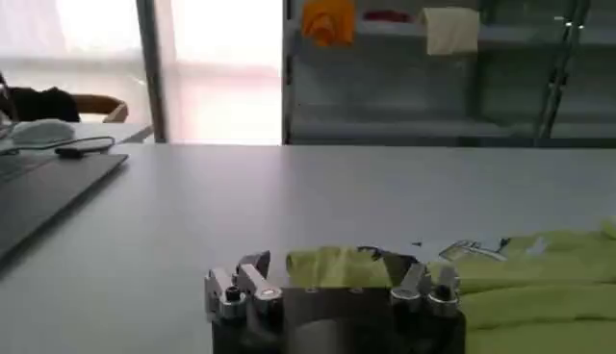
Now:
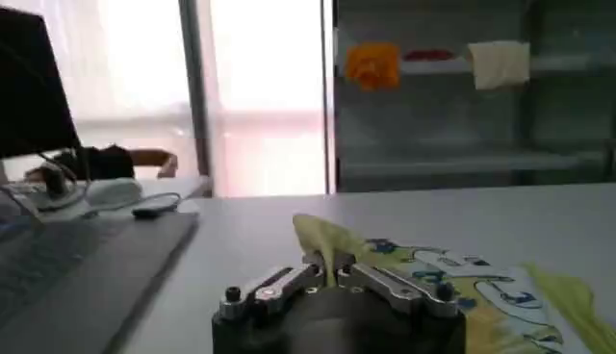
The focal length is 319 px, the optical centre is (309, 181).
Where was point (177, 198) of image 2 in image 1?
[111, 141]
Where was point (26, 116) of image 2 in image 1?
out of view
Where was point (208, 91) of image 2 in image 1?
[161, 37]
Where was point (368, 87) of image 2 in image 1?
[322, 43]
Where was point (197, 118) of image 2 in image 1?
[150, 66]
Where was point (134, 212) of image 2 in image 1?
[57, 150]
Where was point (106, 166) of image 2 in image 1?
[45, 111]
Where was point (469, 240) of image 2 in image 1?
[376, 189]
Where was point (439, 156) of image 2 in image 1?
[389, 119]
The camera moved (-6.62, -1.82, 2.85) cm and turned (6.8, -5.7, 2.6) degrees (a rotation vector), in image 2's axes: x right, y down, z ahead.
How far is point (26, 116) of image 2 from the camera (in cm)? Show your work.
Same point in image 1: out of view, so can't triangulate
Depth ≈ 72.2 cm
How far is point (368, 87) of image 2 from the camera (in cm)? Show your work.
Same point in image 1: (322, 43)
Lens distortion: small
Corrected for the turn = (322, 43) rotated by (-6.8, 5.7, -2.6) degrees = (348, 84)
Disparity in x = 348 − 368 = -20 px
Pixels from centre = 348 − 309 = 39 px
Depth = (focal length × move right − pixels from centre × move ahead) / disparity = (319 × (-6.62) − 39 × 2.85) / (-20) = (-2111.78 − 111.15) / (-20) = -2222.93 / (-20) = 111.1 cm
